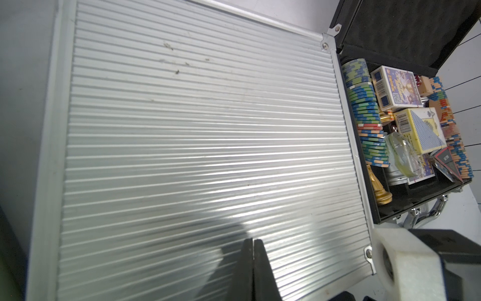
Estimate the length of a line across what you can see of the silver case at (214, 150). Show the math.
True size ≈ 20.4 cm
Opposite edges: (66, 150), (351, 150)
Apparent size = 351 - 66 = 285 px
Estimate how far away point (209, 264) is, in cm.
9.0
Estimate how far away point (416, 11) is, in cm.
23.9
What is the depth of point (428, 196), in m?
0.222
